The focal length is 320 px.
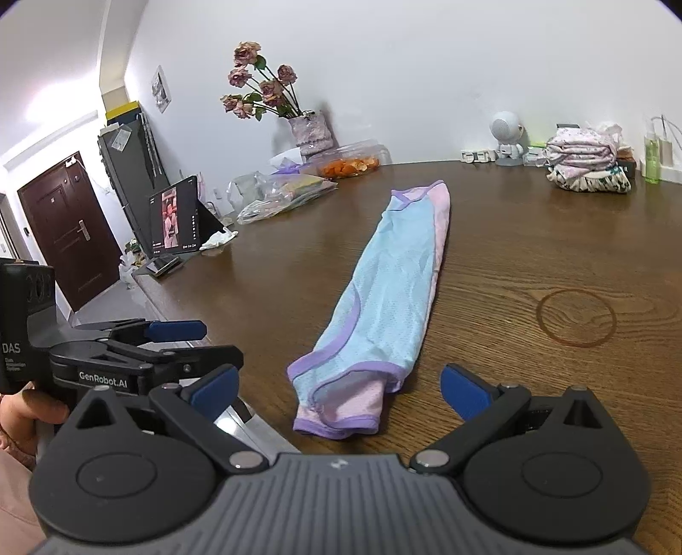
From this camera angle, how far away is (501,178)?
56.4cm

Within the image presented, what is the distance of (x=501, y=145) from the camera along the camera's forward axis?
2.102ft

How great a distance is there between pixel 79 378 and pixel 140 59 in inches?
124.61

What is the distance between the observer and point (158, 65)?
1.671 meters

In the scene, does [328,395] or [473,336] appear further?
[473,336]

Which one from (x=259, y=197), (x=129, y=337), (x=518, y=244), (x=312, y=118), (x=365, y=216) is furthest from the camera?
(x=312, y=118)

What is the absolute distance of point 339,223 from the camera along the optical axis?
0.580 m

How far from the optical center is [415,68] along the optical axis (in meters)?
0.711

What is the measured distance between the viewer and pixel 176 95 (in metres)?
1.727

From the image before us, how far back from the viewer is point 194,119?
5.701 ft

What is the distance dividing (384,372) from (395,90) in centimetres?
87.8

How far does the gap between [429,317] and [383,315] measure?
0.041 meters

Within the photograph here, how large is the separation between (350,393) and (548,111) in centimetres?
75.5

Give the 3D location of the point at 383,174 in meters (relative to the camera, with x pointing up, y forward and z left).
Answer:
(0.321, 0.846, -0.112)

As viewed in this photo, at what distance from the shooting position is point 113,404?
6.1cm

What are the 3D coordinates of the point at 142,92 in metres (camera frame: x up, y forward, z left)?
(1.861, 2.120, 1.890)

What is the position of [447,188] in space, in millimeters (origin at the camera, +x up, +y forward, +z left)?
(194, 567, -200)

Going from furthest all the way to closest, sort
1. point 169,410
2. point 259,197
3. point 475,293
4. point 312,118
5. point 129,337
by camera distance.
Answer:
point 312,118
point 259,197
point 475,293
point 129,337
point 169,410

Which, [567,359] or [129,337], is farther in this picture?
[129,337]

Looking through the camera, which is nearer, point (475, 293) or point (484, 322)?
point (484, 322)

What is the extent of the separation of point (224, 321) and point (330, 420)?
248 millimetres

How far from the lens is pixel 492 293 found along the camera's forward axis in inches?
11.08

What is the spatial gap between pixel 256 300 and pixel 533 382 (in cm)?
33.8
